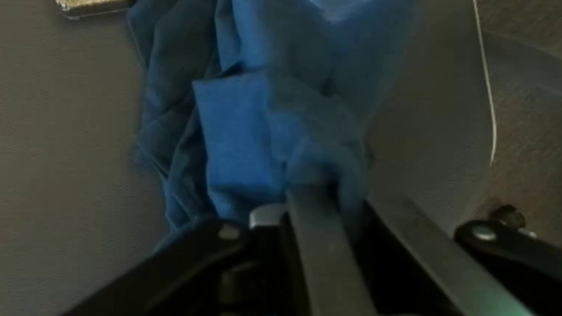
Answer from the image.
**What's the distance from my viewpoint to the spot at pixel (316,248)? Report lengths in inches.**
about 4.3 inches

**How far away from the viewer does the spot at pixel (487,250) sit? Report lengths in inches.**
about 4.8 inches

**depth of the spot at pixel (304,229)
Report lengths in inches.**
about 4.7 inches

**Distance of the spot at pixel (54,61) from the lens? Report lengths in inches.**
about 13.7 inches

**What distance is the spot at pixel (452,256) from the camera at? Report lengths in inches.**
about 4.3 inches

**The spot at pixel (5,109) and the spot at pixel (537,227): which is further from the camera?**
the spot at pixel (537,227)

